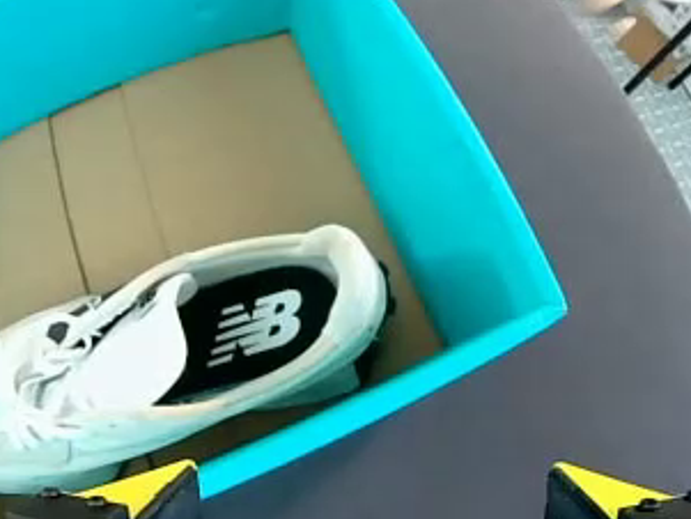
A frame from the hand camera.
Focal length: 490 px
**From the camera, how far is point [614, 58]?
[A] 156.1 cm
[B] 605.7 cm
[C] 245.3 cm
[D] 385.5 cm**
A

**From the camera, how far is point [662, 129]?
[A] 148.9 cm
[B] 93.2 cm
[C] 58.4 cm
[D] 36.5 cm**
A

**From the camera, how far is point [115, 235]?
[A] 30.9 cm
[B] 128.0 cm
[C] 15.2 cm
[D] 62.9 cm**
A

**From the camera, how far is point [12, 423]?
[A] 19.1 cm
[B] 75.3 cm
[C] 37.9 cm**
A

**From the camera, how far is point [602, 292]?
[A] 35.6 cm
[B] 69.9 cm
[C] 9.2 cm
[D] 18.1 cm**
A

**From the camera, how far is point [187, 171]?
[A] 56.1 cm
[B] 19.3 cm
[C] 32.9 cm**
C

